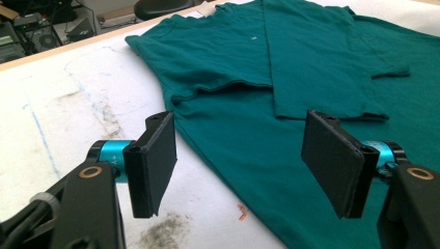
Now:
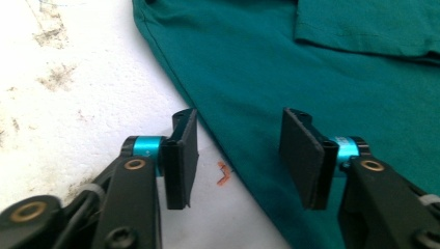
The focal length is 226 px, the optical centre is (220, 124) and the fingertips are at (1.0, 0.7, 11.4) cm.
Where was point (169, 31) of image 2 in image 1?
[191, 122]
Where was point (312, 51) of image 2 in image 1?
[289, 123]
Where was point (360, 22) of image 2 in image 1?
[317, 99]
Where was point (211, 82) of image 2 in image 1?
[225, 152]
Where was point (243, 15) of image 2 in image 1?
[238, 105]
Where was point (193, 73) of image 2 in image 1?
[212, 148]
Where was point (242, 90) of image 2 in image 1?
[246, 155]
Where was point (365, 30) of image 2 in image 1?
[322, 104]
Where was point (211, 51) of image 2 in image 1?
[221, 132]
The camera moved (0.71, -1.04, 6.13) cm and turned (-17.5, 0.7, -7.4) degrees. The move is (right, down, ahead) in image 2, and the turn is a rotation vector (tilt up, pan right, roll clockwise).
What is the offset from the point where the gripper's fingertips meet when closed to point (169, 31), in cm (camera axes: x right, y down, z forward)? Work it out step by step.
In image 1: (191, 122)
Lens distortion: small
Without the rotation = (191, 122) rotated by (17.5, -0.7, 7.4) degrees = (192, 46)
Shift in x = 192 − 169 = 23 px
Pixels from centre = 192 − 220 = -28 px
Depth = (focal length × move right − pixels from centre × move ahead) ÷ shift = (226 × 0.71 − (-28) × 6.13) ÷ 23 = (160.46 − (-171.64)) ÷ 23 = 332.1 ÷ 23 = 14.4 cm
Right of the camera = (x − centre x) × depth ÷ focal length = (169 − 220) × 14.4 ÷ 226 = -3.2 cm
Down from the camera = (y − centre y) × depth ÷ focal length = (31 − 124) × 14.4 ÷ 226 = -5.9 cm
Offset = (right, down, depth) − fingertips = (-3.2, -5.9, 14.4) − (1.0, 0.7, 11.4) = (-4.2, -6.6, 3.0) cm
Between the fingers? no
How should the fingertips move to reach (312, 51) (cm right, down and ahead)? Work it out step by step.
In image 1: (289, 123)
Lens distortion: small
Without the rotation = (289, 123) rotated by (17.5, -0.7, 7.4) degrees = (293, 61)
Shift in x = 293 − 312 = -19 px
Pixels from centre = 293 − 220 = 73 px
Depth = (focal length × move right − pixels from centre × move ahead) ÷ shift = (226 × 0.71 − 73 × 6.13) ÷ (-19) = (160.46 − 447.49) ÷ (-19) = -287.03 ÷ (-19) = 15.1 cm
Right of the camera = (x − centre x) × depth ÷ focal length = (312 − 220) × 15.1 ÷ 226 = 6.1 cm
Down from the camera = (y − centre y) × depth ÷ focal length = (51 − 124) × 15.1 ÷ 226 = -4.9 cm
Offset = (right, down, depth) − fingertips = (6.1, -4.9, 15.1) − (1.0, 0.7, 11.4) = (5.1, -5.6, 3.7) cm
Between the fingers? no
